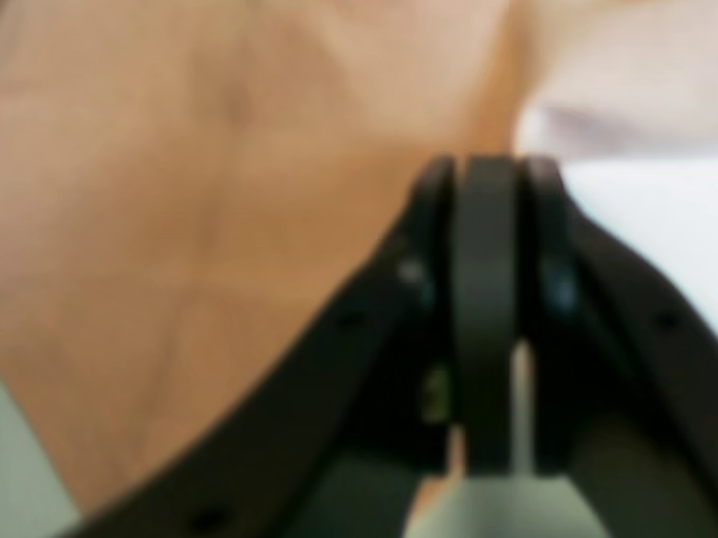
closer: the spot at (56, 504) or the spot at (586, 131): The spot at (586, 131)
the spot at (217, 465) camera depth: 68 mm
camera range to the spot at (503, 192): 97 mm
the spot at (688, 110) camera depth: 111 mm
camera range to the spot at (622, 319): 78 mm
